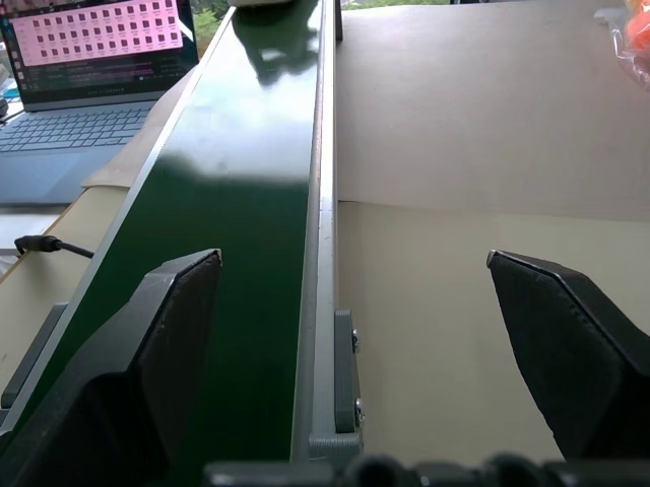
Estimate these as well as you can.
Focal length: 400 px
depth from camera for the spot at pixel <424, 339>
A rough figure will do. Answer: 7 in
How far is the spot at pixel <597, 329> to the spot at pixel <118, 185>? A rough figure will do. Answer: 12 in
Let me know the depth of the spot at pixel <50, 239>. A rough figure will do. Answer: 9 in
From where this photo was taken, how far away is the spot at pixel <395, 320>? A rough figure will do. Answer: 7 in
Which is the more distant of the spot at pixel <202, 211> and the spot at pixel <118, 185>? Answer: the spot at pixel <118, 185>
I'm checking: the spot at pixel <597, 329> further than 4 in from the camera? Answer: no
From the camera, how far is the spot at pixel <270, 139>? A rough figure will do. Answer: 7 in
